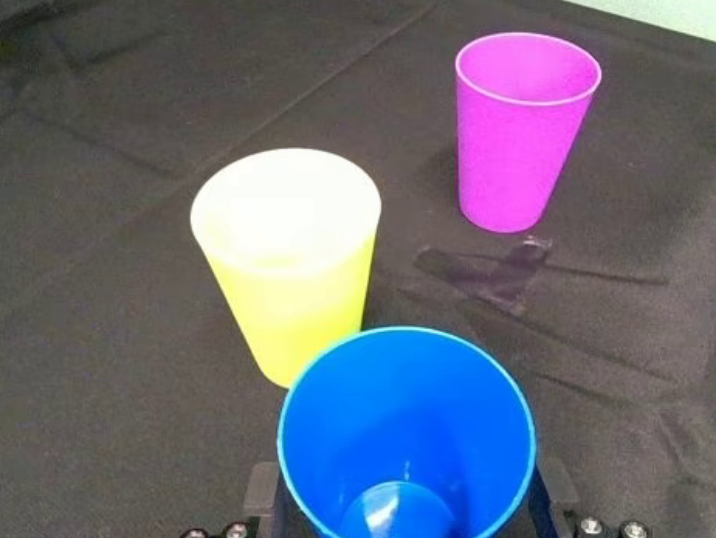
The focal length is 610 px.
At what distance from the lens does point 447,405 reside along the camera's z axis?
6.98 inches

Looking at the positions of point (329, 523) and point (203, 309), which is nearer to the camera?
point (329, 523)

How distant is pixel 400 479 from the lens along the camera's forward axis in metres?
0.21

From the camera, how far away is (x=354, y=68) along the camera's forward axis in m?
0.43

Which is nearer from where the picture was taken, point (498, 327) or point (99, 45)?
point (498, 327)

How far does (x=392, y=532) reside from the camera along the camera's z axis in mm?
206

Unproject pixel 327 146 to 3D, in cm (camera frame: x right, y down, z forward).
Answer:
(-1.8, -7.4, 37.1)

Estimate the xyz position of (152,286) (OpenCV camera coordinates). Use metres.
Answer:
(-0.099, 0.008, 0.296)

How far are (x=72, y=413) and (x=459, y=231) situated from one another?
0.20 metres

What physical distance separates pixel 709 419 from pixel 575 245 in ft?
0.34

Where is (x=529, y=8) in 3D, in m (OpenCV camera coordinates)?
(0.138, -0.210, 0.493)

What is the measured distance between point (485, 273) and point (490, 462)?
0.14 metres

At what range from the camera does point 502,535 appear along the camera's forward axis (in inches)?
8.31

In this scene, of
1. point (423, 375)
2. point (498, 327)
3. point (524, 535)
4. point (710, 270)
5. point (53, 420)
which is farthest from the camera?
point (710, 270)

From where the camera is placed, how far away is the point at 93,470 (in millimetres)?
231

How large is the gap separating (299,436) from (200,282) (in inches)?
5.84

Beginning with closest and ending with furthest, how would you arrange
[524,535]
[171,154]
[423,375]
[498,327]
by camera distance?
1. [423,375]
2. [524,535]
3. [498,327]
4. [171,154]

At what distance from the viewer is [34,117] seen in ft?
1.31

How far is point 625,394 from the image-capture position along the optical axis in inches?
9.78

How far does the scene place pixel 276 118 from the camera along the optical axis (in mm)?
392

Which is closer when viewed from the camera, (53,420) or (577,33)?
(53,420)

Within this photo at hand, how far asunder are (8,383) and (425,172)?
233 mm

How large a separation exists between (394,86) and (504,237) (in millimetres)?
158
